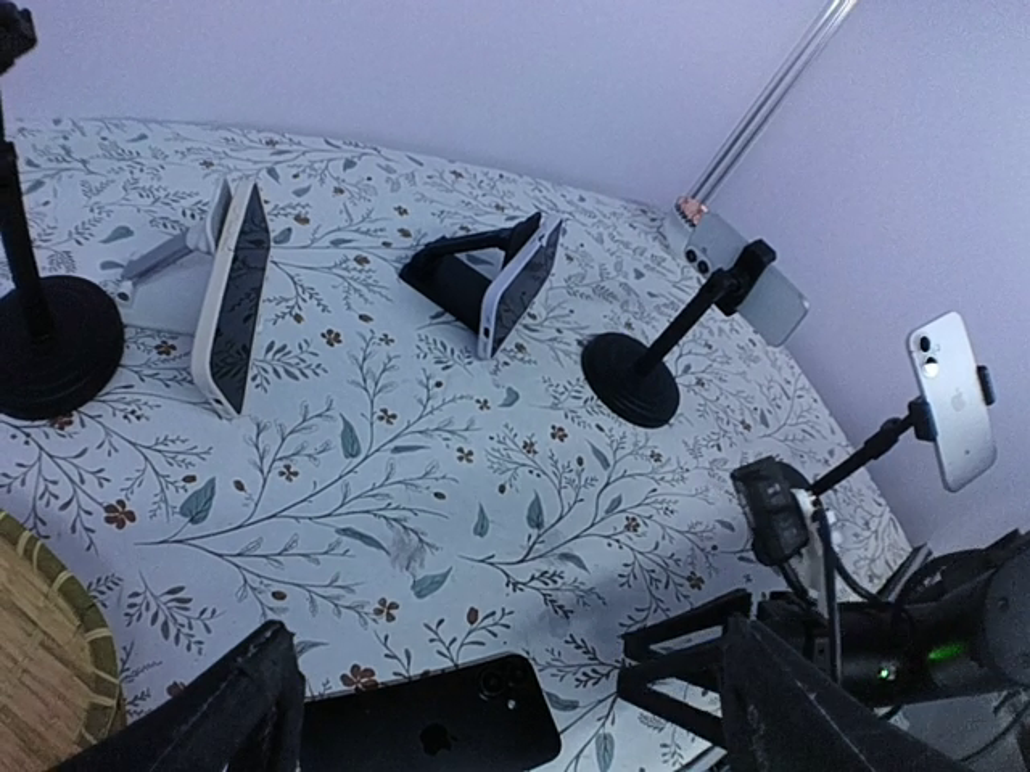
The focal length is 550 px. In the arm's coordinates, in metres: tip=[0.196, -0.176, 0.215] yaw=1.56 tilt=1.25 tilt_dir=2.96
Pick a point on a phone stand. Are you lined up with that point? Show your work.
Phone stand: at (628, 373)
Going straight down, the gripper lands at: (325, 731)
Error right in the image: about 0.224 m
Error up in the image: about 0.337 m
Image right, in the arm's axes = (cos(yaw), sin(yaw)) = (cos(1.56), sin(1.56)) = (0.011, 1.000)
Image up, in the arm's axes = (-sin(yaw), cos(yaw)) = (-1.000, 0.011)
Move = error right * image right + error up * image up = 0.224 * (0.011, 1.000) + 0.337 * (-1.000, 0.011) = (-0.335, 0.228) m
Goal = tip + move = (0.196, -0.176) + (-0.335, 0.228) = (-0.139, 0.052) m
Distance to move = sqrt((-0.335)^2 + 0.228^2) = 0.405 m
Lined up (within 0.02 m)? 0.405 >= 0.02, so no
